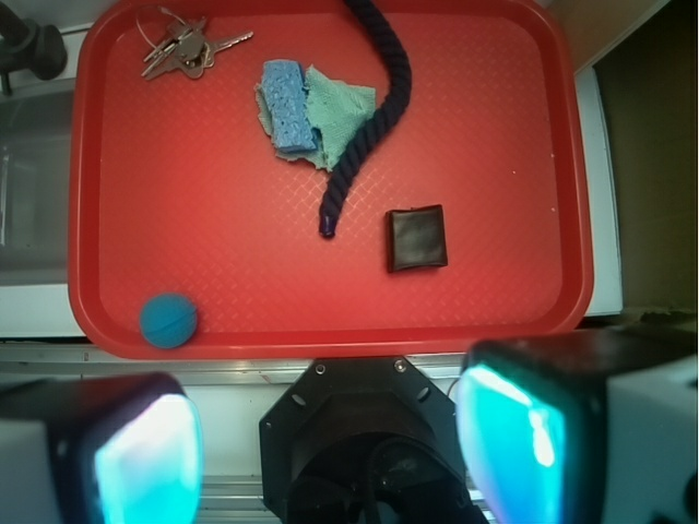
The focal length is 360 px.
Is the ball at (169, 319) nearer the camera than point (264, 298), or is it the reverse? -> the ball at (169, 319)
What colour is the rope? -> The rope is dark navy blue.
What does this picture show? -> A robot gripper is over a tray holding some keys, a sponge on a cloth, a piece of rope, a small dark square object and a ball.
What's the range from the camera to point (597, 102) (cm)? No need to be exact. -> 29 cm
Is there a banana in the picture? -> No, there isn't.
How far into the scene is point (220, 489), counting from the camera (cm)? No need to be exact. -> 27 cm
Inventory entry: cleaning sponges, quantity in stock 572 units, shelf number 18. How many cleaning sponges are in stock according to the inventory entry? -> There are 572 units in stock.
